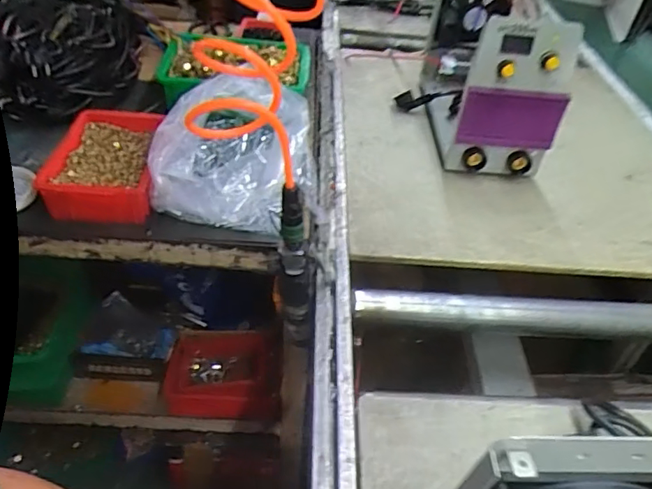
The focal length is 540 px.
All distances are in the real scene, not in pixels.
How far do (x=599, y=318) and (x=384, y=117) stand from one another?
0.515m

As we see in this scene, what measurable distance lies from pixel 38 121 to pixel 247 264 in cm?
42.6

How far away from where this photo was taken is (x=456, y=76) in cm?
104.7

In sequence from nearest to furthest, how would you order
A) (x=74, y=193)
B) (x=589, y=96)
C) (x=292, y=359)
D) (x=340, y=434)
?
1. (x=340, y=434)
2. (x=74, y=193)
3. (x=292, y=359)
4. (x=589, y=96)

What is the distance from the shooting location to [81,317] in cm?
102.6

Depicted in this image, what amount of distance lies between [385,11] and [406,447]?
1.157 m

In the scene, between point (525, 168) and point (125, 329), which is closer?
point (525, 168)

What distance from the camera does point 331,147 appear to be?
90.7cm

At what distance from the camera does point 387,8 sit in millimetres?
1375

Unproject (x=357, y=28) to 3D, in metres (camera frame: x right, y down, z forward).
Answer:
(0.076, -0.517, 1.285)

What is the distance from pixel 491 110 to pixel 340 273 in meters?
0.342

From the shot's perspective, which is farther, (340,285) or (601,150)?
(601,150)

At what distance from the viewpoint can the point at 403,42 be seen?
1281 millimetres

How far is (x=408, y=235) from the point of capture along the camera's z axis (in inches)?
29.48

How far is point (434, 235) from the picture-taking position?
2.480ft

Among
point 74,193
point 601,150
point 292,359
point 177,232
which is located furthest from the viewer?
point 601,150

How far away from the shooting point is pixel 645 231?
80.2 cm

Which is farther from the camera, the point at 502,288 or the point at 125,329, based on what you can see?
the point at 125,329

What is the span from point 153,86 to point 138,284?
38.0 centimetres

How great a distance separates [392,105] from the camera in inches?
40.52

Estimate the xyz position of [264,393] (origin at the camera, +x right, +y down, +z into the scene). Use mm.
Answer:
(-104, 255, 918)

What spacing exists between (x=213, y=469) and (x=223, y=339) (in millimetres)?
268

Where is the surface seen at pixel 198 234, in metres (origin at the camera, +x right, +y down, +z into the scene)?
(-0.173, -0.014, 0.730)
